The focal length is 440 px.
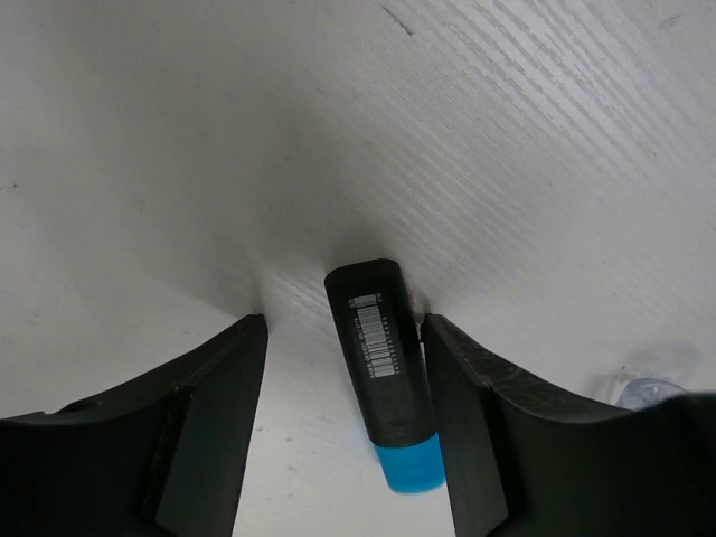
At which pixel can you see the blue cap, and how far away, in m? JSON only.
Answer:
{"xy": [412, 464], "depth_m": 0.167}

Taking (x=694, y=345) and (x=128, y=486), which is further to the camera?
(x=694, y=345)

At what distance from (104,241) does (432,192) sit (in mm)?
99

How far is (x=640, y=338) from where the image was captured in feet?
0.521

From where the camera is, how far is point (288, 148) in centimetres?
11.9

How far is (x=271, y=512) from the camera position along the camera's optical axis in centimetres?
21.1

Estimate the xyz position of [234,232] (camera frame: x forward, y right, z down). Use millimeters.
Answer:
(132, -38, -13)

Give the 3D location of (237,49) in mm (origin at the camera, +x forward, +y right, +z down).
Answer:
(106, -30, -55)

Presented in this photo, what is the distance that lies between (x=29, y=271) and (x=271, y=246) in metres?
0.077

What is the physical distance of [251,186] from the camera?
0.124 meters

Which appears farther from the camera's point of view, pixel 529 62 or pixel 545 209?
pixel 545 209

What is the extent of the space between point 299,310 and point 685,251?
5.00 inches

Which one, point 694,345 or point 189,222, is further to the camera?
point 694,345

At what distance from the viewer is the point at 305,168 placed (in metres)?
0.122

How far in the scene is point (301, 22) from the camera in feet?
0.339

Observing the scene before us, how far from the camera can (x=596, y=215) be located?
0.132 meters

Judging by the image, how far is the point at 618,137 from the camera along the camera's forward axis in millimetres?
120

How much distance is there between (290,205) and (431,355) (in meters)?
0.061
